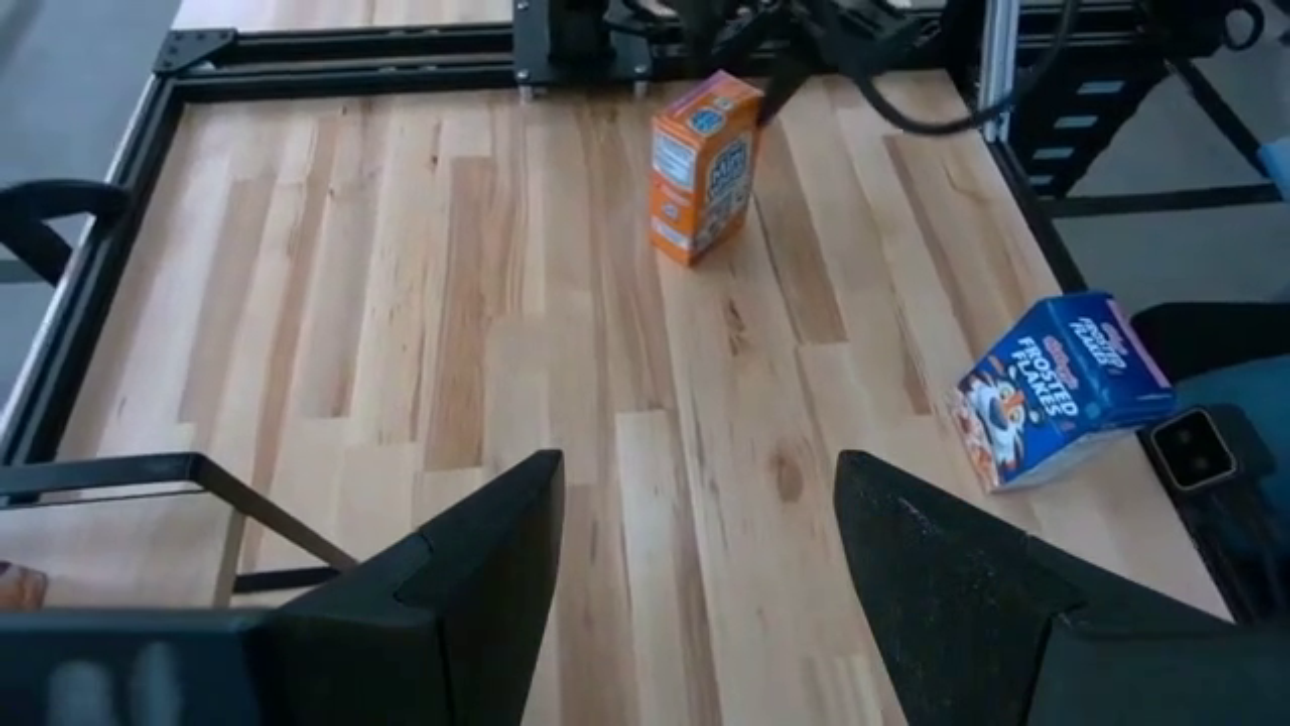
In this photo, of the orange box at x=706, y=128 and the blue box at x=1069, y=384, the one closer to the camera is the blue box.
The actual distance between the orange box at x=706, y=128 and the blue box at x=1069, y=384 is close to 26cm.
